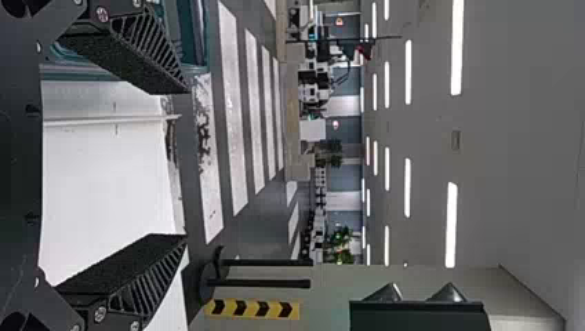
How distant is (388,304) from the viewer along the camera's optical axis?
165.3 centimetres

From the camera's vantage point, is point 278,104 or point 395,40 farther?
point 395,40

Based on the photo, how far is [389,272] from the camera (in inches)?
115.84

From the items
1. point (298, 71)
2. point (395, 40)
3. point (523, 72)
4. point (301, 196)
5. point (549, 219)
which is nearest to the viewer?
point (549, 219)

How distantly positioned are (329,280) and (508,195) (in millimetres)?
1849

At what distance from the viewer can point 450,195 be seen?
13.261 feet

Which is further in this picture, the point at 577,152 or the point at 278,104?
the point at 278,104

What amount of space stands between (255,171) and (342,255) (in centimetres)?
743.9

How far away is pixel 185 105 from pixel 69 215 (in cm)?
200.2

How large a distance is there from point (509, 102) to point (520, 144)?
418 millimetres

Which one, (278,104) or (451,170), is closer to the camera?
(451,170)

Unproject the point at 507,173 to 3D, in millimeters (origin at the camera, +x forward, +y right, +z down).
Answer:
(2768, 2000, 84)

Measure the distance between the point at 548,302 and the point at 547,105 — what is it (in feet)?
4.93

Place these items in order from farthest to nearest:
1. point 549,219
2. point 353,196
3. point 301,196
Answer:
point 353,196
point 301,196
point 549,219

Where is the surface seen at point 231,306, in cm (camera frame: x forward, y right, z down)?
(247.9, -51.2, 119.1)

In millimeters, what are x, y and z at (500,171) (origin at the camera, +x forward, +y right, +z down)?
(2870, 2006, 74)

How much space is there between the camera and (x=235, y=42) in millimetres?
3491

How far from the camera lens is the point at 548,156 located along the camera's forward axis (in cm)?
223.7

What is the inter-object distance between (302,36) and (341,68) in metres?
7.34

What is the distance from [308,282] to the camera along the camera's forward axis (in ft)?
7.81

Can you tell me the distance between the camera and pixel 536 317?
2154 mm

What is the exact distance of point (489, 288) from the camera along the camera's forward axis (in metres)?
2.54

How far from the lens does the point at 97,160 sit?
446mm
